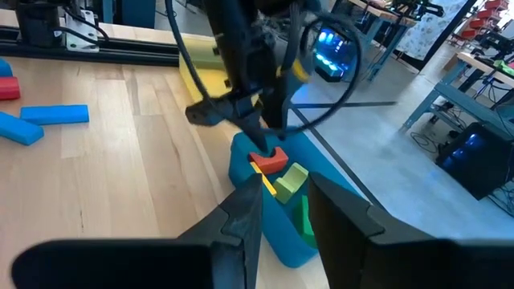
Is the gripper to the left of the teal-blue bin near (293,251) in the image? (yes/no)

Yes.

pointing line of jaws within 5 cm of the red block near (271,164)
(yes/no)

No.

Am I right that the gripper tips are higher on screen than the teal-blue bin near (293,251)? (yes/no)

Yes.

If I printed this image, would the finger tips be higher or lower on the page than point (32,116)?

Lower.

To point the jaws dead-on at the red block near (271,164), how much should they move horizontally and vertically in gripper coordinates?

1.2 cm to the right, 11.5 cm down.

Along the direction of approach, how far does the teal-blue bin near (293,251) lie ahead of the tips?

About 13.5 cm.

